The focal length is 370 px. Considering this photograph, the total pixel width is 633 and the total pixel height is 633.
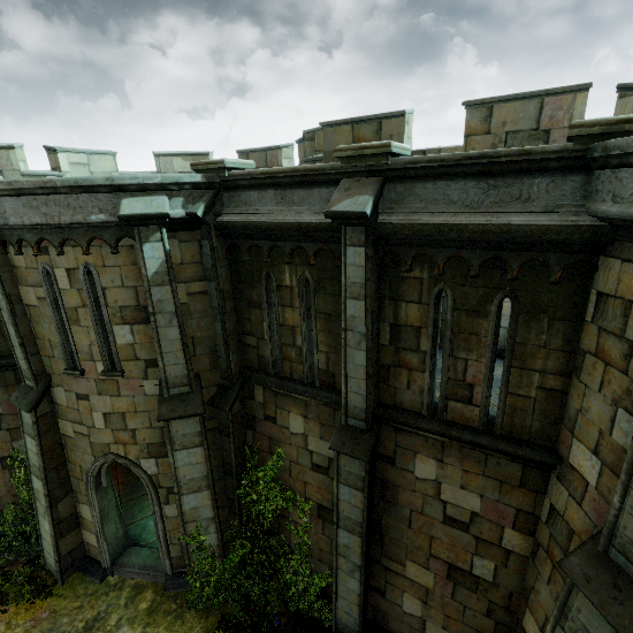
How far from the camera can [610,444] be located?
183 inches

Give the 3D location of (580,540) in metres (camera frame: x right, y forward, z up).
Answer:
(3.80, 5.17, -3.22)

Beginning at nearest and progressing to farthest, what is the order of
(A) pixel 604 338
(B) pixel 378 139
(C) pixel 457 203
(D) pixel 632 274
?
1. (D) pixel 632 274
2. (A) pixel 604 338
3. (C) pixel 457 203
4. (B) pixel 378 139

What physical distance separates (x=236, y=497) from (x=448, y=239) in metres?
8.24

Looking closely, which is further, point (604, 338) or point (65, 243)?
point (65, 243)

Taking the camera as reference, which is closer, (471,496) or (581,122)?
(581,122)

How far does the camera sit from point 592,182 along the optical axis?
4.57 metres

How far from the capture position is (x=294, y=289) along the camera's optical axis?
303 inches

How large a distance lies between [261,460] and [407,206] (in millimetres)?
7262

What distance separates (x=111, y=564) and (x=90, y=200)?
32.2 ft

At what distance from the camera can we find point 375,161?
5734mm

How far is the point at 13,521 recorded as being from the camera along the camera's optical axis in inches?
440

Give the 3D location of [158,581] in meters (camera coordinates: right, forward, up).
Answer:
(-4.41, 10.23, -7.40)

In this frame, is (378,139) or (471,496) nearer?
(471,496)

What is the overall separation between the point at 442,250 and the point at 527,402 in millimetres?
2805

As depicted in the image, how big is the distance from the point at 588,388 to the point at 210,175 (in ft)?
24.4

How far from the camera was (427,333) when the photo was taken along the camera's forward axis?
21.0 feet

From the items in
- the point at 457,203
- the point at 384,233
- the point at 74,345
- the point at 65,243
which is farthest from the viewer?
the point at 74,345

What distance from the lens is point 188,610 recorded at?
9420 mm

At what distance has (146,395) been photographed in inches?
347

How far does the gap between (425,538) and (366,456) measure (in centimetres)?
231

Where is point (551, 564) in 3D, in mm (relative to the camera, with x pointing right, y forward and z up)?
(3771, 5770, -3976)

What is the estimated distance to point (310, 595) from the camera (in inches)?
361
